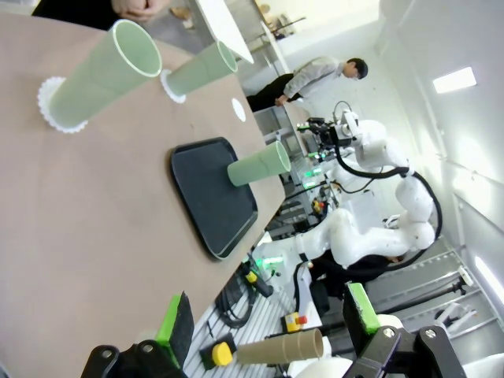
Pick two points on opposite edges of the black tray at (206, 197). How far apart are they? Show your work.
True span ≈ 26.1 cm
Edges: (194, 143), (237, 243)
Span in the image = √((237 − 194)² + (243 − 143)²) = 109 px
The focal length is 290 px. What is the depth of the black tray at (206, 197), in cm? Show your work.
Depth = focal length × true span / span in the image = 290 × 26.1 / 109 = 69.4 cm
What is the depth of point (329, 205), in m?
2.829
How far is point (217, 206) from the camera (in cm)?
68.3
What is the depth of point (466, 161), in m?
2.930
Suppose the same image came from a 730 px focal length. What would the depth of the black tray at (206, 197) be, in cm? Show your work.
Depth = focal length × true span / span in the image = 730 × 26.1 / 109 = 174.8 cm
